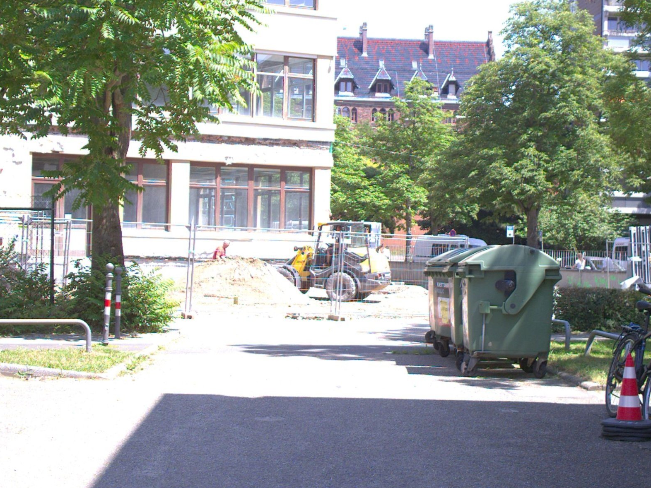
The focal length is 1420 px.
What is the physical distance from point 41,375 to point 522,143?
5412 cm

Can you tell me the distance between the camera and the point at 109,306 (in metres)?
21.7

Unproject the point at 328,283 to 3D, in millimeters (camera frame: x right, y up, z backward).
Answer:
(96, -1203, -43930)

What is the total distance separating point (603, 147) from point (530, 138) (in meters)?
3.44

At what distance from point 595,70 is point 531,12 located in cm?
479

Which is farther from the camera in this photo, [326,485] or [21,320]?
[21,320]

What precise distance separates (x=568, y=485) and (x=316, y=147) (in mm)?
44905

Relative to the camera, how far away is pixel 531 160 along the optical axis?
6081 cm

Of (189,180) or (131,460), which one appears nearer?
(131,460)

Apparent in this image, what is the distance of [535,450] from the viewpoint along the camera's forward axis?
10.1 m

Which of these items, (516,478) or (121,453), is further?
(121,453)

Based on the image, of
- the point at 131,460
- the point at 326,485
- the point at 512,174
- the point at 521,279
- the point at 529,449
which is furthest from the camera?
the point at 512,174

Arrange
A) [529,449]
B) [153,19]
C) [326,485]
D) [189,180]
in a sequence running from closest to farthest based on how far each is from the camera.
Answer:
[326,485], [529,449], [153,19], [189,180]

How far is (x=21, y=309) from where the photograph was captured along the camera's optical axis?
2059cm

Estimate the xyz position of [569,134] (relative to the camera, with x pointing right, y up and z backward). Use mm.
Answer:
(10886, 4875, -63539)

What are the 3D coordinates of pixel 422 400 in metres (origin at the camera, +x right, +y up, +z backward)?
(0.89, -1.43, -13.10)

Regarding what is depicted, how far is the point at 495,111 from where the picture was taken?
62.0m

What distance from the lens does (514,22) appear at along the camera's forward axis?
63.3 meters

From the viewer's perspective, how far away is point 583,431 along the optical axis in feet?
36.6

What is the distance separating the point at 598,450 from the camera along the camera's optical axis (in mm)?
10199

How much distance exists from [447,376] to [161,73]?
659cm

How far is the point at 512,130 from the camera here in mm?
62394

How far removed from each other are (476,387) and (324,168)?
129 ft
